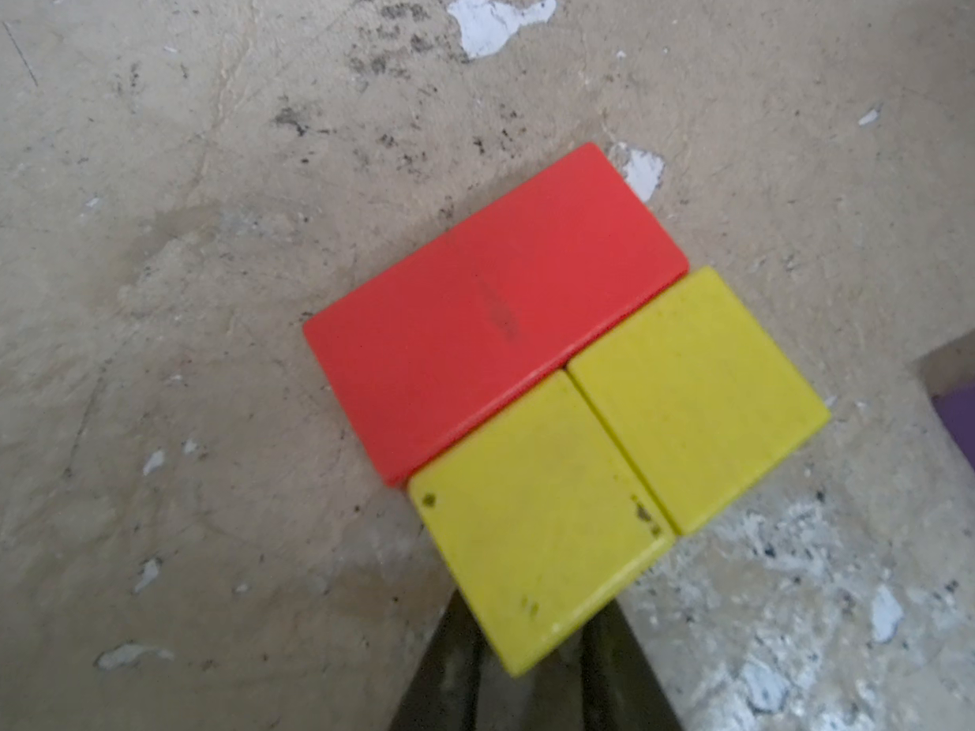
Hey, how wide's the yellow block near (700, 397)? 3.0 cm
The red block near (463, 324) and the yellow block near (700, 397): distance? 3.9 cm
Report the depth value at the red block near (463, 324). 8.7 cm
